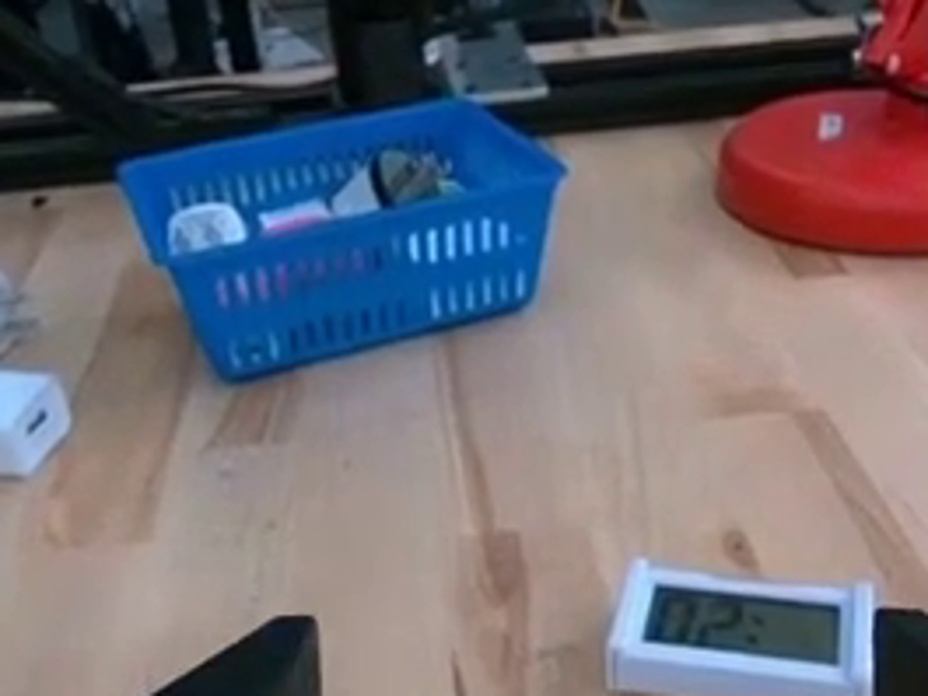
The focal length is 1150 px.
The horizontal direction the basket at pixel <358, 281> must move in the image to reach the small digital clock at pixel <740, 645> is right.
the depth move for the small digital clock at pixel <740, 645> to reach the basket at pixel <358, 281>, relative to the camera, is farther
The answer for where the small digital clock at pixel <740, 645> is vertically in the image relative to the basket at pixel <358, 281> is down.
